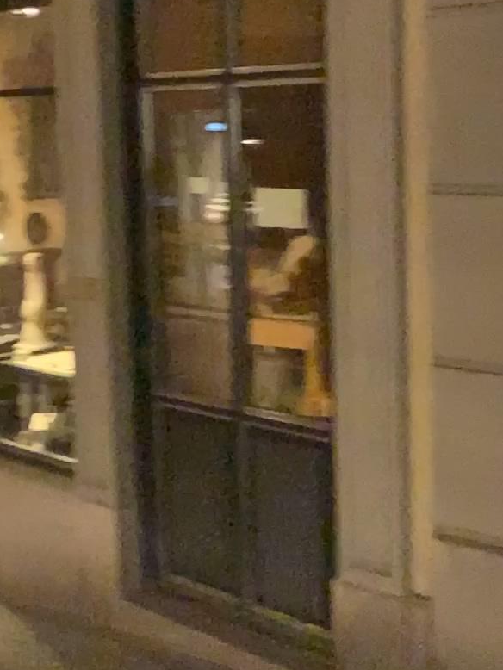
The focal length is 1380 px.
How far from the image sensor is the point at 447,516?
3930mm

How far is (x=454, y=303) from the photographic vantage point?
3.83 metres

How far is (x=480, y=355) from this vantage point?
380 centimetres

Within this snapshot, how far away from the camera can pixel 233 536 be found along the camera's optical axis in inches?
185

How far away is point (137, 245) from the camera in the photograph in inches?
190

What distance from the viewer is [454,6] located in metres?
3.68

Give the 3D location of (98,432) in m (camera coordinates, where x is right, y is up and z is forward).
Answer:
(-0.55, -0.35, 4.97)

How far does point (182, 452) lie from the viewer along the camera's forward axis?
4.83m

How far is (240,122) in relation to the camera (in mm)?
4408

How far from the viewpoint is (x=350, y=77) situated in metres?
3.91
